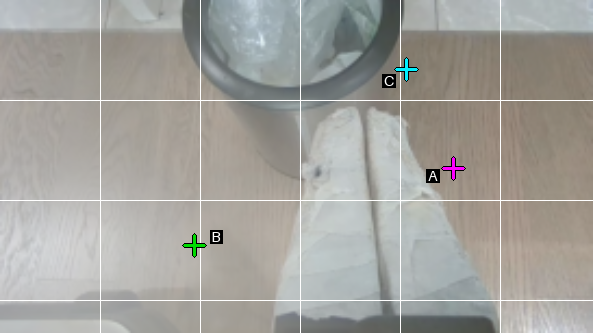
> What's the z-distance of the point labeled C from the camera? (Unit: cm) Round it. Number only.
70
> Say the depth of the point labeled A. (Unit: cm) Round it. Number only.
65
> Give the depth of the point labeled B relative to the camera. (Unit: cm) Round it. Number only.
68
